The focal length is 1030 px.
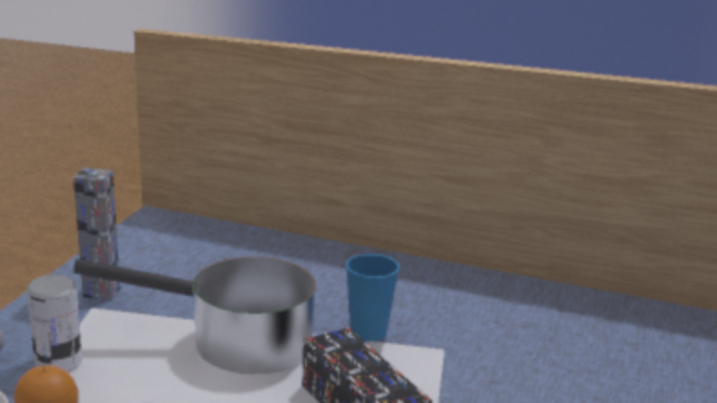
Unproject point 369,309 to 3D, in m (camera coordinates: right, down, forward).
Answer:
(0.014, 0.151, 1.442)

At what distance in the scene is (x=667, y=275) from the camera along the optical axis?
5.338 ft

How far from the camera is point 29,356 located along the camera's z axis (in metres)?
1.375

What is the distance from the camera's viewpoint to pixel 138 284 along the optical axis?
1390 millimetres

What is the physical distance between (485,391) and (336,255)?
435 mm

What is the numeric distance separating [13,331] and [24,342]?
38mm

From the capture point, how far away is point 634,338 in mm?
1520

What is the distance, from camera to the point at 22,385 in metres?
1.195

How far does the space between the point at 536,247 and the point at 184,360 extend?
60.2 centimetres

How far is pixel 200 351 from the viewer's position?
140.0cm

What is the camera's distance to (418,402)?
120.6cm

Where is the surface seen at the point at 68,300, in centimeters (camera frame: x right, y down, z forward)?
(-37.9, 12.9, 130.6)

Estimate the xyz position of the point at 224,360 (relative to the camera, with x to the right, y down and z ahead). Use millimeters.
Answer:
(-179, 214, 1369)

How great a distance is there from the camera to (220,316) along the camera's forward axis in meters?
1.342

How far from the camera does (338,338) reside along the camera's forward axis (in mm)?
1329
